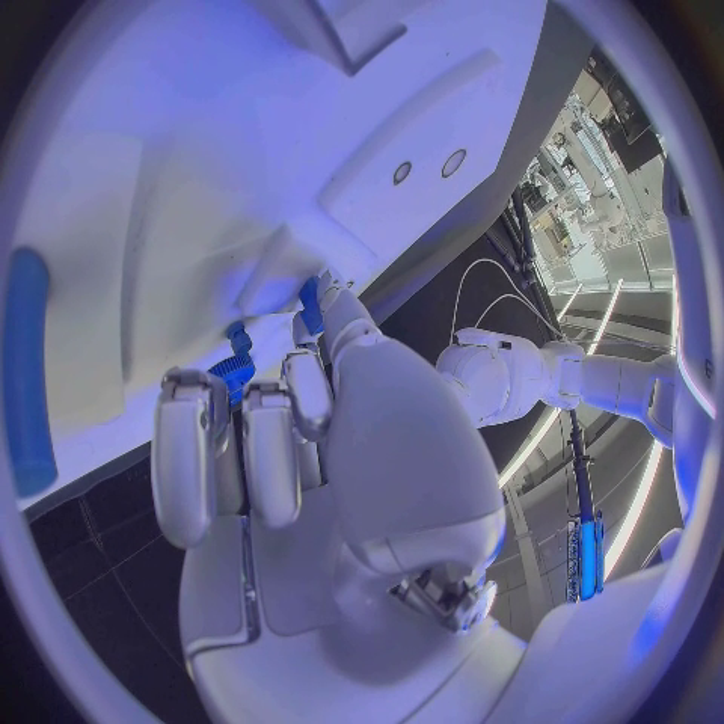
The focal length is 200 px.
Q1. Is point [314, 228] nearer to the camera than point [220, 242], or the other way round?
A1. point [220, 242]

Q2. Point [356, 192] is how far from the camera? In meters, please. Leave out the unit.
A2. 0.09

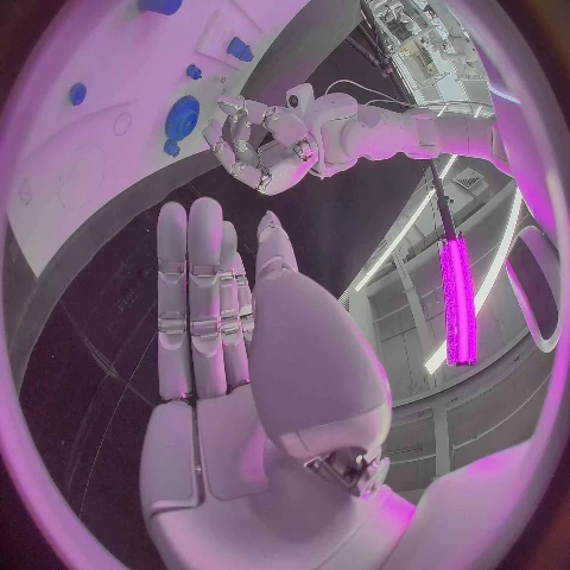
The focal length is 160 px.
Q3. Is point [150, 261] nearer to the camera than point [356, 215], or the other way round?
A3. point [150, 261]

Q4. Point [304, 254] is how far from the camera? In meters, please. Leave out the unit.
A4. 1.24

